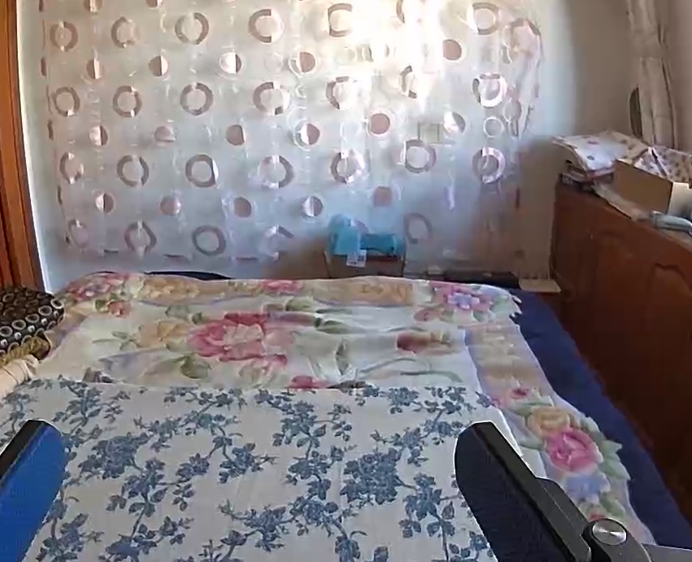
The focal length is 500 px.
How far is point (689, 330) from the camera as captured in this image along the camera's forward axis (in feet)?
4.10

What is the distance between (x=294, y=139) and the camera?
2.07 metres

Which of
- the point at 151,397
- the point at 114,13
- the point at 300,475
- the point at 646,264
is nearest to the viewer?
the point at 300,475

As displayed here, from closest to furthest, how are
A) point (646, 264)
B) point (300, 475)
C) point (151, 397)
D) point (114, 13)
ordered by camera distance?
point (300, 475) < point (151, 397) < point (646, 264) < point (114, 13)

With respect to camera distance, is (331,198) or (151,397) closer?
(151,397)

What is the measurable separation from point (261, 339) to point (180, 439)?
758mm

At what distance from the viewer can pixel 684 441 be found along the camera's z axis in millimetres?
1199

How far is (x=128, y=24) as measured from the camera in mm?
1875

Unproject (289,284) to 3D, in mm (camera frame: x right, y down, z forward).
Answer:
(-165, 10, 1514)

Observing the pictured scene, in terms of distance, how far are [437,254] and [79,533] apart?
6.603 feet

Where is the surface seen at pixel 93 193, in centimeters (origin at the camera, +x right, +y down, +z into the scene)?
(-112.4, -40.3, 209.4)

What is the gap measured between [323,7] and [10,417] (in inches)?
77.66

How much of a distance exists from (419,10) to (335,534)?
208.3 centimetres

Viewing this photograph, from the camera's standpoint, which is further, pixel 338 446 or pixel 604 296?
pixel 604 296

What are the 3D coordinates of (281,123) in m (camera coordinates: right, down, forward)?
(-0.252, -0.650, 2.045)

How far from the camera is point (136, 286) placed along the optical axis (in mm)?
1403

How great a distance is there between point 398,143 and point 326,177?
33.7 centimetres

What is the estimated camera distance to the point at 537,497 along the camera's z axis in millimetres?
87

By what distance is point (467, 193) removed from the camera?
2.12 metres

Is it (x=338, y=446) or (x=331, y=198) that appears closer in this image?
(x=338, y=446)

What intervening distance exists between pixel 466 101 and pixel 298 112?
0.70 metres

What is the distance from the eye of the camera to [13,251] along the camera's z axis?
4.064ft

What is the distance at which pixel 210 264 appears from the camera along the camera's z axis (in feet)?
7.24
